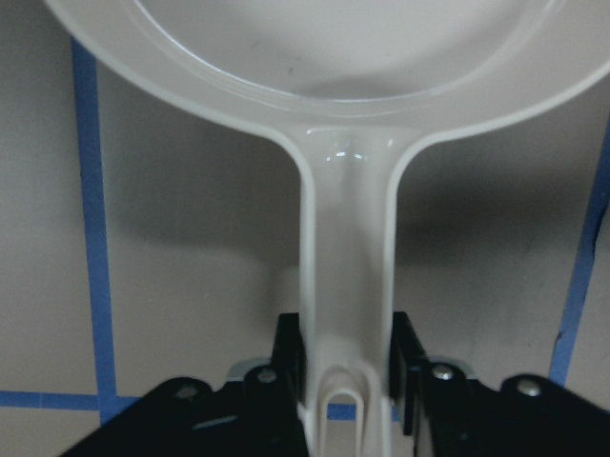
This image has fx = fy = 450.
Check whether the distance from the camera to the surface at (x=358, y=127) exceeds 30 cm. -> No.
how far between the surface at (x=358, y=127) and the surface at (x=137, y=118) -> About 10.4 cm.
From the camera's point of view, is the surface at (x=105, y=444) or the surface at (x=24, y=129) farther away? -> The surface at (x=24, y=129).
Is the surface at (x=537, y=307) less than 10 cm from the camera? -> No.
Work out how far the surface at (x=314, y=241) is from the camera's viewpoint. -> About 15.5 cm.
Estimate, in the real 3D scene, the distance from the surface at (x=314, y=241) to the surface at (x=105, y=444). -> About 8.8 cm.
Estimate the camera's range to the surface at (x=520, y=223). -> About 21.4 cm.
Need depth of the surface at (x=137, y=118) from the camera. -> About 19.7 cm.
